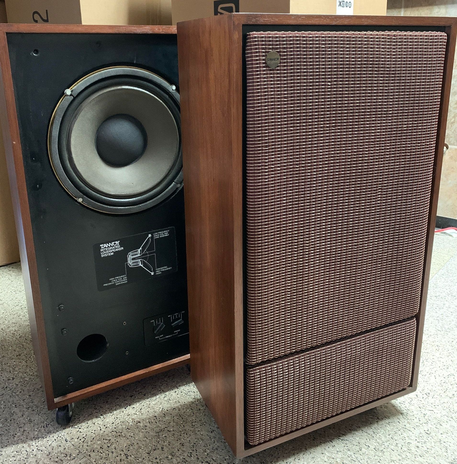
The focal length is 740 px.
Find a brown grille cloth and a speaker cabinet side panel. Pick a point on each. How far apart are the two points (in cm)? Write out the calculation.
Brown grille cloth: at (336, 182), depth ~ 140.2 cm
Speaker cabinet side panel: at (213, 216), depth ~ 145.6 cm
Gap across the image ~ 24.4 cm
Depth gap = 145.6 - 140.2 = 5.4 cm
Distance = sqrt(gap across the image**2 + depth gap**2) = sqrt(24.4**2 + 5.4**2) = 25.0 cm
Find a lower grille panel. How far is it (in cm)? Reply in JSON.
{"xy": [327, 380], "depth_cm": 154.0}
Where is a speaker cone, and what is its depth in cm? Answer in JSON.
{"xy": [117, 140], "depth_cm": 156.2}
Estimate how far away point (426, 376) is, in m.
1.841
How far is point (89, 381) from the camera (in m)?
1.703
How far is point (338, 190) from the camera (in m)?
1.410
